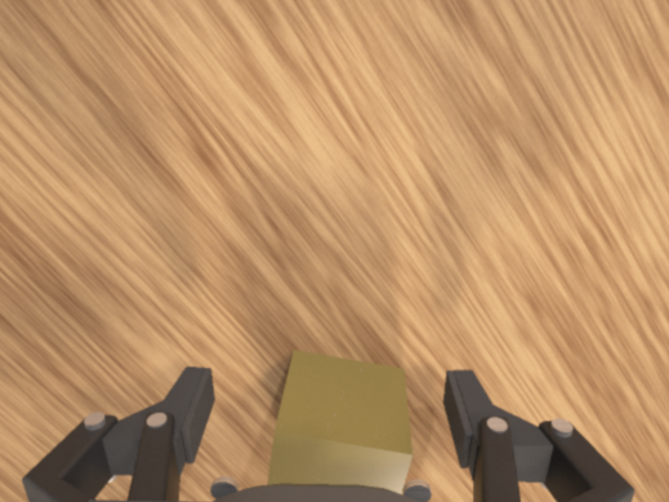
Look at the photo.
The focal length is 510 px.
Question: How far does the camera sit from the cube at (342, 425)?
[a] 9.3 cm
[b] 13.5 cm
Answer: b

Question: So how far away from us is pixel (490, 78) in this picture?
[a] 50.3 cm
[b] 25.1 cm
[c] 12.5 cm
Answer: c

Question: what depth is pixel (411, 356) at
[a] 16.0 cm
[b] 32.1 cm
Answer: a

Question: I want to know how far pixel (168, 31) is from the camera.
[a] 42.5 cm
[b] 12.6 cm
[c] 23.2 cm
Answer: b

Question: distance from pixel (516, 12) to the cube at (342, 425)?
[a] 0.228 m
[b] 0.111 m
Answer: b

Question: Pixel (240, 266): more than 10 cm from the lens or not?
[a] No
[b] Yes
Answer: b

